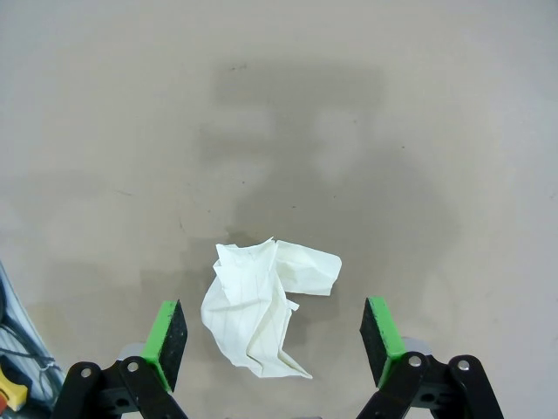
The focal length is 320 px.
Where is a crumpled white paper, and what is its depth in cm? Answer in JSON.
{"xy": [266, 301], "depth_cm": 12.9}
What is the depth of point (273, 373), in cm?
13.0
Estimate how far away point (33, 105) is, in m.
0.141
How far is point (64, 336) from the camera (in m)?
0.181
